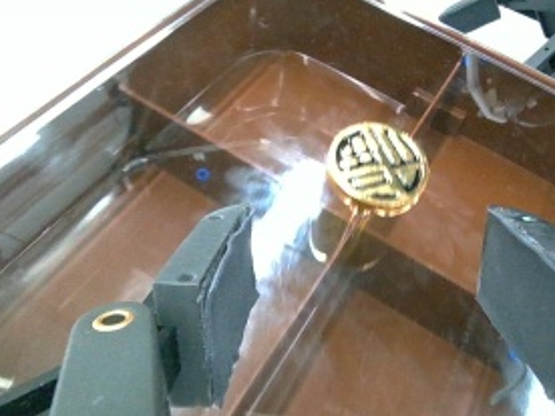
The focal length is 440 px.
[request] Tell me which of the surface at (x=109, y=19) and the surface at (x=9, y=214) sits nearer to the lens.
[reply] That's the surface at (x=9, y=214).
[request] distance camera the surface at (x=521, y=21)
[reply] I'd estimate 32.8 cm.
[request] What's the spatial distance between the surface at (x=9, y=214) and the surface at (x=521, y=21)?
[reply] I'd say 36.6 cm.
